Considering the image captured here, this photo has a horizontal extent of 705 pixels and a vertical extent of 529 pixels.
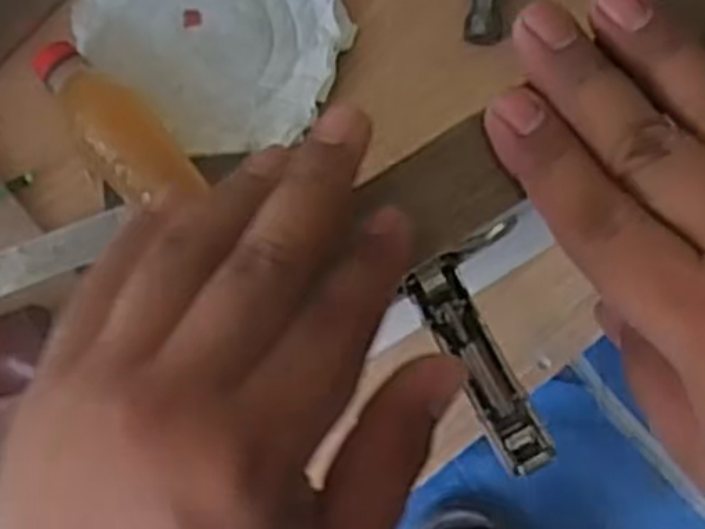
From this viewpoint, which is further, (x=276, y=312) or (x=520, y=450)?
(x=520, y=450)

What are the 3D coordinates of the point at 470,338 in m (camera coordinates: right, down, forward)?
(0.036, 0.023, 0.302)

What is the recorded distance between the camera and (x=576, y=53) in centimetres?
27.1

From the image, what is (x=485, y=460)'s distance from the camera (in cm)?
118.3

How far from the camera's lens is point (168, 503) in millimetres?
217

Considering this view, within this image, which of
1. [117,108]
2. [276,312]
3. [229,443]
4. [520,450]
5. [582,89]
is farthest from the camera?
[117,108]

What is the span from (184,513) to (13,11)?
0.517 meters

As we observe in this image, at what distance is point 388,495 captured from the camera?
0.818 feet

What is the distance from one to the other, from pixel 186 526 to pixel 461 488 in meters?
1.015

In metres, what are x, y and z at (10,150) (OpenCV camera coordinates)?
(-0.226, -0.075, 0.653)

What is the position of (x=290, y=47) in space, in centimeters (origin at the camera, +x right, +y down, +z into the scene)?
(-4.0, -13.8, 64.0)

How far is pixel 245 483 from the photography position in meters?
0.216

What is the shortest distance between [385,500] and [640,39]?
0.459 ft

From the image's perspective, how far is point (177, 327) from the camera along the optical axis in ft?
0.776

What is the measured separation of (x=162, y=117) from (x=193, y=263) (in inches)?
16.60

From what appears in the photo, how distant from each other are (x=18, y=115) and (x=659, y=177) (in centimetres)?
50.2

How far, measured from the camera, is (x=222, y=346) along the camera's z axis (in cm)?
23.2

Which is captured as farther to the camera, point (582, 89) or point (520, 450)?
point (520, 450)

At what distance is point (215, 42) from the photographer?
639 millimetres

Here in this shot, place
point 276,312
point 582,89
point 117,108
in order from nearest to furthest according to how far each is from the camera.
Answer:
1. point 276,312
2. point 582,89
3. point 117,108

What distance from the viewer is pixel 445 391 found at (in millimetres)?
258

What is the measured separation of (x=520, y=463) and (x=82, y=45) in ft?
1.529

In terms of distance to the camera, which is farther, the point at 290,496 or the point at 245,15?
the point at 245,15
